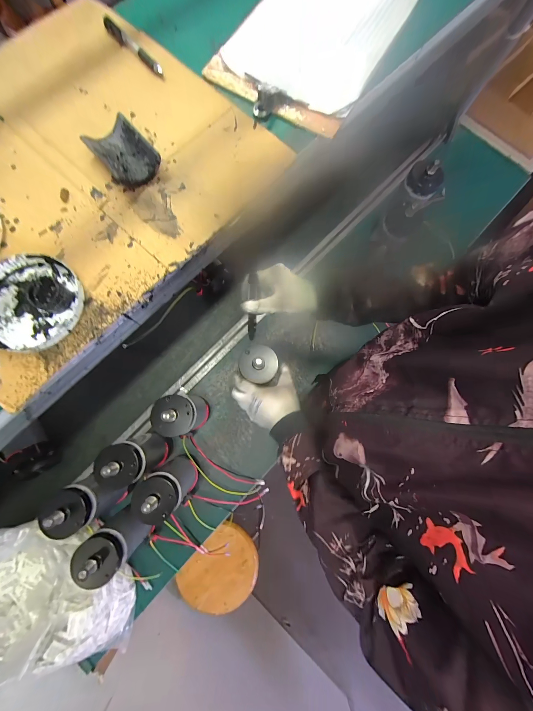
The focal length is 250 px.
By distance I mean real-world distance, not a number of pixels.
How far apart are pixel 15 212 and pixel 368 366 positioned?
0.517 m

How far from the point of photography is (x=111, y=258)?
32.6 cm

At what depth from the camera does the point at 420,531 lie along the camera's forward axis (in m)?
0.227

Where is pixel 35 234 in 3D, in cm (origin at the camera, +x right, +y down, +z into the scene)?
(-30.6, -16.0, 33.7)

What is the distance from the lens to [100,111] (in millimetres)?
388

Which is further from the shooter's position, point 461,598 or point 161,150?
point 161,150

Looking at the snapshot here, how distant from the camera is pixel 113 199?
1.158ft

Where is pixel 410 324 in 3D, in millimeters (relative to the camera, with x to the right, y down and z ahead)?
(175, -38, 310)

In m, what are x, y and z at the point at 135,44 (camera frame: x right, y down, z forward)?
(-0.219, -0.519, 0.422)

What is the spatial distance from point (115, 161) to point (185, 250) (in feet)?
0.530

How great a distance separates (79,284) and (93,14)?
0.527 meters

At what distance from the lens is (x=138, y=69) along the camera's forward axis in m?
0.416

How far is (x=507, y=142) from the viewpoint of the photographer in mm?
804

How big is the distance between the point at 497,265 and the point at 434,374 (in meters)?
0.128

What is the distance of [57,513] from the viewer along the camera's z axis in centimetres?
43.5

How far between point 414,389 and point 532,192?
2.150m

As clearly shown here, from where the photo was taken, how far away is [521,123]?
0.783 m

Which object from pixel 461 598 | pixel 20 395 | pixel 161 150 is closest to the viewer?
pixel 461 598

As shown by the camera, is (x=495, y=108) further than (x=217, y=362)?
Yes

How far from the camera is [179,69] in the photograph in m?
0.405

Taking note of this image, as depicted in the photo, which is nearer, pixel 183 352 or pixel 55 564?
pixel 55 564

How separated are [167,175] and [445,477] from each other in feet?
1.583

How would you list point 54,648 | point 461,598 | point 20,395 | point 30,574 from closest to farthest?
point 461,598
point 20,395
point 54,648
point 30,574
